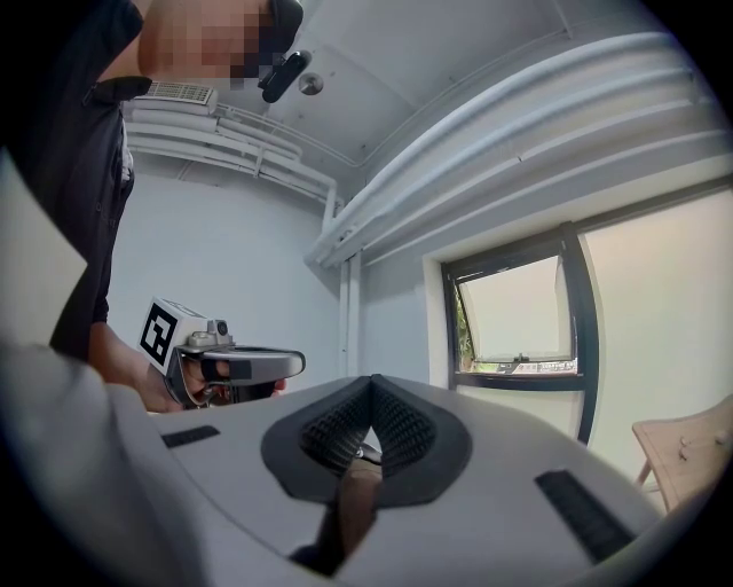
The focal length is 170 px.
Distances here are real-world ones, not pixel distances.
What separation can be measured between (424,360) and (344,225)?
1106 mm

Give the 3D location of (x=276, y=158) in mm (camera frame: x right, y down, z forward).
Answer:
(-879, -1246, 1281)

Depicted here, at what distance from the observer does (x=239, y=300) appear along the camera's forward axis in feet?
4.47

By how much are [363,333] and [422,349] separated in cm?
71.4

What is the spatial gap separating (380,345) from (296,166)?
1894mm

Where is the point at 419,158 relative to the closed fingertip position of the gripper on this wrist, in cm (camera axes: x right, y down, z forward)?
(23.4, -65.9, 55.9)

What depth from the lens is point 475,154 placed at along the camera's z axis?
24.20 inches

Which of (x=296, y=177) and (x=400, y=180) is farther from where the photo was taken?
(x=296, y=177)

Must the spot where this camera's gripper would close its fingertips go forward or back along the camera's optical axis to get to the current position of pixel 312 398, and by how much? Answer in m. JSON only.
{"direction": "back", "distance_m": 0.031}

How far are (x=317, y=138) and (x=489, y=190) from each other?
6.362 feet

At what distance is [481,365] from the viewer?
130.7 centimetres

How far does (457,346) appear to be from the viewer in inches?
47.69

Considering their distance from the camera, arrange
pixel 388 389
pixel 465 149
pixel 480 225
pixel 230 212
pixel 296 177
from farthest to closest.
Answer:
pixel 296 177 → pixel 230 212 → pixel 480 225 → pixel 465 149 → pixel 388 389

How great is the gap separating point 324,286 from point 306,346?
27.15 inches

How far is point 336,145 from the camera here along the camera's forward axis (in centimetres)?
170.9

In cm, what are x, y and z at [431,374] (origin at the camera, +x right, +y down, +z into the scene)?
(41.2, 56.1, 106.8)

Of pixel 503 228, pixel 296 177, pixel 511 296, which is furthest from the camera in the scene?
pixel 296 177

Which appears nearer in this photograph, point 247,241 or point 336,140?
point 247,241

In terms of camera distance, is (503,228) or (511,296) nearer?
(503,228)

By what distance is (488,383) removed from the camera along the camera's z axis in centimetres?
98.7

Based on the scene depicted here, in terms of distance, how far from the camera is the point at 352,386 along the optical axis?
3.80 inches

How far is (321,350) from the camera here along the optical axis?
1.73m

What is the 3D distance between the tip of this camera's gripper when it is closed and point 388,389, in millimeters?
23

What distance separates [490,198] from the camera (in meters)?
0.86

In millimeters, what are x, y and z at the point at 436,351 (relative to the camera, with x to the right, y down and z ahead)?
(475, 428, 1149)

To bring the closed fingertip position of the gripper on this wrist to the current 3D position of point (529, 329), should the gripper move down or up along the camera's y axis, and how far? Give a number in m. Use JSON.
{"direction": "down", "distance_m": 0.235}

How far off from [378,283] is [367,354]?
0.70 metres
